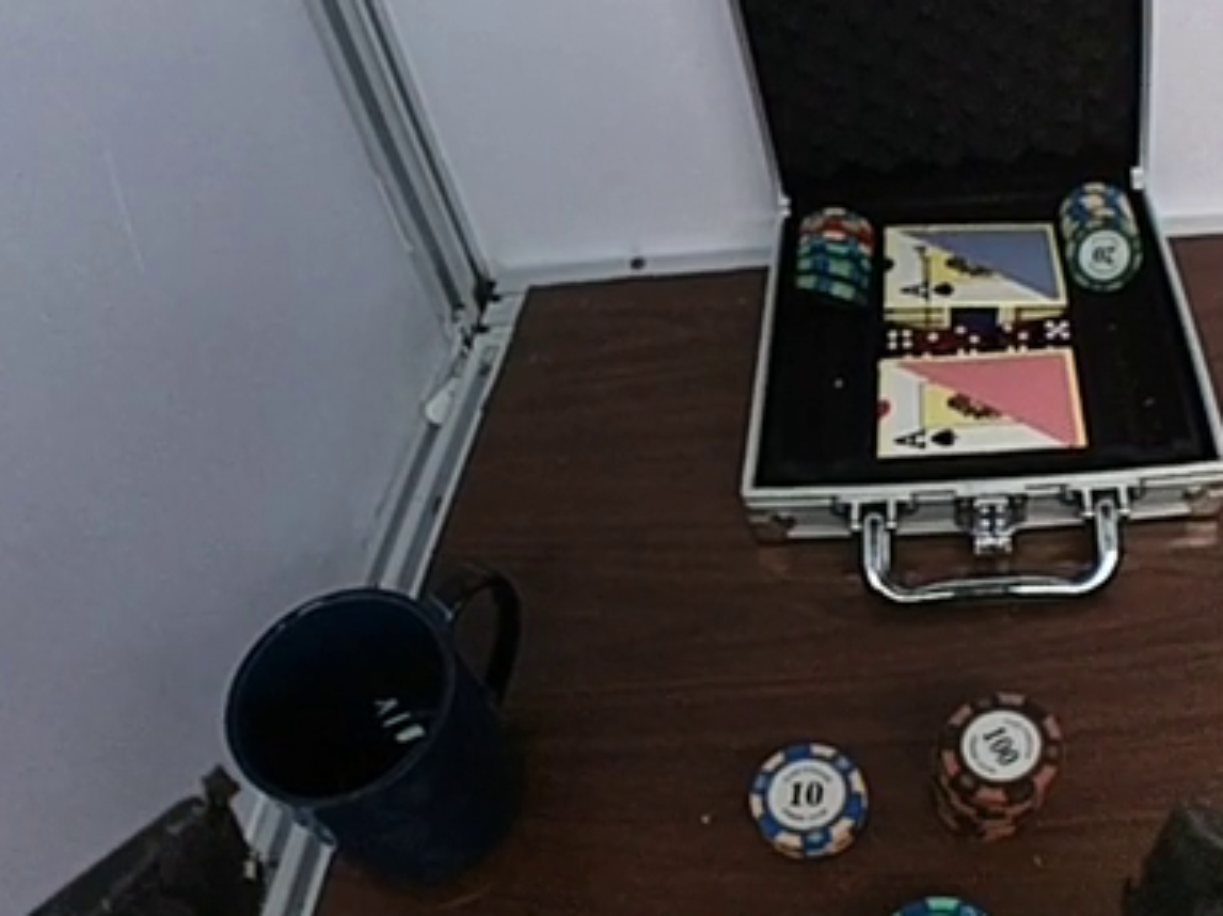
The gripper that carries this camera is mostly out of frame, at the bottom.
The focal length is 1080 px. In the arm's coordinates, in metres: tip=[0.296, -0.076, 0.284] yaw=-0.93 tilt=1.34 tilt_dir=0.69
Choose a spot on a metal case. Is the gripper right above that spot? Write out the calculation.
Metal case: pixel (990, 510)
Where the gripper would land: below the image
Error right in the image ~ 0.078 m
Error up in the image ~ 0.241 m
Image right, in the arm's axes = (cos(yaw), sin(yaw)) = (cos(-0.93), sin(-0.93)) = (0.598, -0.802)
Image up, in the arm's axes = (-sin(yaw), cos(yaw)) = (0.802, 0.598)
Move = error right * image right + error up * image up = 0.078 * (0.598, -0.802) + 0.241 * (0.802, 0.598) = (0.240, 0.082) m
New position = tip + move = (0.296, -0.076) + (0.240, 0.082) = (0.536, 0.006) m
Distance to move = sqrt(0.240**2 + 0.082**2) = 0.254 m
Lined up (within 0.02 m)? 0.254 >= 0.02, so no
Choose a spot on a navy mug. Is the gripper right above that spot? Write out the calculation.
Navy mug: pixel (366, 722)
Where the gripper would land: below the image
Error right in the image ~ -0.176 m
Error up in the image ~ 0.172 m
Image right, in the arm's axes = (cos(yaw), sin(yaw)) = (cos(-0.93), sin(-0.93)) = (0.598, -0.802)
Image up, in the arm's axes = (-sin(yaw), cos(yaw)) = (0.802, 0.598)
Move = error right * image right + error up * image up = -0.176 * (0.598, -0.802) + 0.172 * (0.802, 0.598) = (0.033, 0.244) m
New position = tip + move = (0.296, -0.076) + (0.033, 0.244) = (0.329, 0.168) m
Distance to move = sqrt(0.033**2 + 0.244**2) = 0.246 m
Lined up (within 0.02 m)? 0.246 >= 0.02, so no
